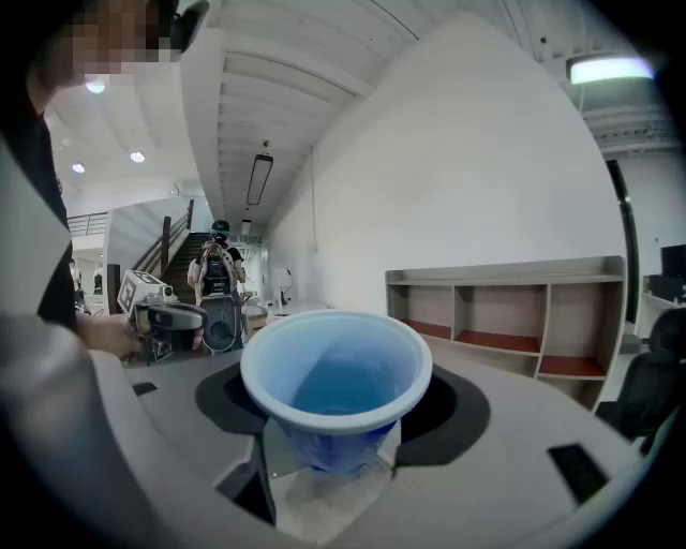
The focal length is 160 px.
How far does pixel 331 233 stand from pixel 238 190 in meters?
2.372

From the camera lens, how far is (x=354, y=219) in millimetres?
1154

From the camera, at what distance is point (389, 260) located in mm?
908

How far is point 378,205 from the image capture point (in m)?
0.951

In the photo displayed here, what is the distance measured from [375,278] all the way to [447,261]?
0.457 metres

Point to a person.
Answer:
(218, 268)

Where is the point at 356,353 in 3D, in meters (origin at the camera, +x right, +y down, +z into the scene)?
(0.010, 0.055, 0.101)

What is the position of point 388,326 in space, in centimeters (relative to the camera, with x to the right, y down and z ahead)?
(2.9, 3.5, 9.5)

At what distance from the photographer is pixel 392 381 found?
89 millimetres

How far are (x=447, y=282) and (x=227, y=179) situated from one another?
3104mm

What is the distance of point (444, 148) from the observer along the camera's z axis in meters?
0.572

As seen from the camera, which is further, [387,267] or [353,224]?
[353,224]

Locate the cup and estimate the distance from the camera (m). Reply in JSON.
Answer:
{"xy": [334, 385], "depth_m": 0.101}

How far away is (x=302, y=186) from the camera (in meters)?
2.010

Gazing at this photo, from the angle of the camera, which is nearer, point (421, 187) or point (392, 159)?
point (421, 187)

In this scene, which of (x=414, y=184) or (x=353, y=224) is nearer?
(x=414, y=184)

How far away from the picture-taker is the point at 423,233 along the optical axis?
72.1cm

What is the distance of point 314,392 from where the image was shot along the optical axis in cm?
9.9

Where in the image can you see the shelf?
(516, 316)

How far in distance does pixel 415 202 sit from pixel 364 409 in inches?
34.05
